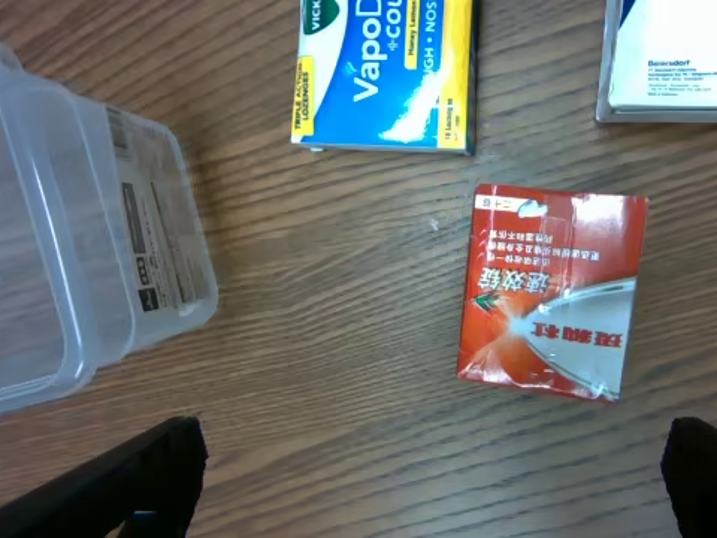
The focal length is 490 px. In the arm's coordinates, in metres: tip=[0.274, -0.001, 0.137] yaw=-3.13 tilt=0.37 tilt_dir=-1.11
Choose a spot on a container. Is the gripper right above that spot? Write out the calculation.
Container: pixel (84, 278)
Spot straight below the gripper: (474, 321)
Offset right in the picture ≈ -0.132 m
Offset up in the picture ≈ 0.024 m
Picture right, in the arm's axes = (cos(yaw), sin(yaw)) = (cos(-3.13), sin(-3.13)) = (-1.000, -0.012)
Picture up, in the arm's axes = (-sin(yaw), cos(yaw)) = (0.012, -1.000)
Move = offset right × picture right + offset up × picture up = -0.132 × (-1.000, -0.012) + 0.024 × (0.012, -1.000) = (0.132, -0.022) m
Goal = tip + move = (0.274, -0.001) + (0.132, -0.022) = (0.406, -0.023) m
Length of the move = √(0.132² + (-0.022)²) = 0.134 m
Lined up (within 0.02 m)? 0.134 ≥ 0.02, so no
